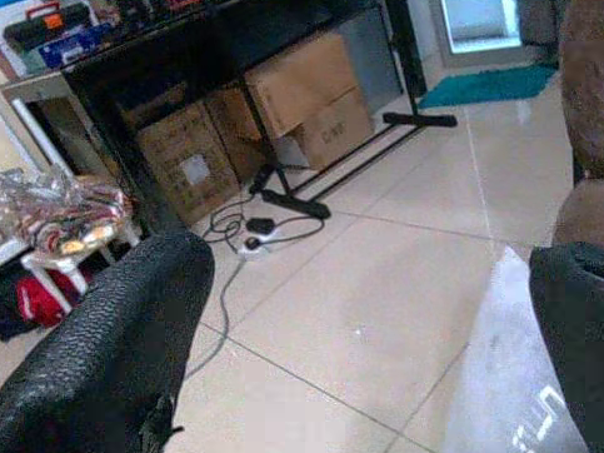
Q1. Next: the surface at (x=148, y=310) or the surface at (x=205, y=224), which is closer to the camera? Return JSON.
A1. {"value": "surface at (x=148, y=310)"}

Q2. For the log: distance between the surface at (x=133, y=265) and the surface at (x=148, y=310)? Report lengths in centimeters. Return JSON.
A2. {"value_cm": 1.2}

Q3. Range to the surface at (x=74, y=6)? Report lengths in centimeters. Return JSON.
A3. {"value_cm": 171.7}

Q4. Distance of the surface at (x=555, y=327) from camera < 20 centimetres? Return JSON.
A4. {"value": true}

Q5. Depth reading at the surface at (x=134, y=432)? Report lengths in centimeters. Return JSON.
A5. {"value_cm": 7.0}

